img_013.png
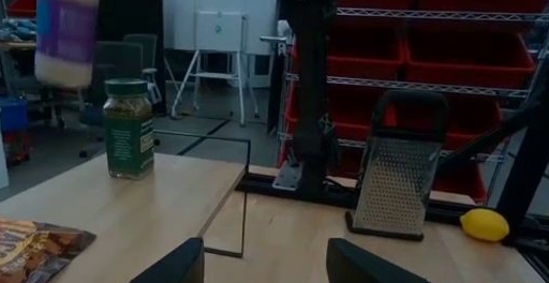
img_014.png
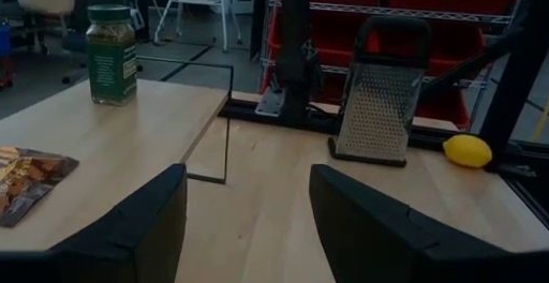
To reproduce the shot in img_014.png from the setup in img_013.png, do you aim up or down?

down

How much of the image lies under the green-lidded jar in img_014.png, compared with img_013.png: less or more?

more

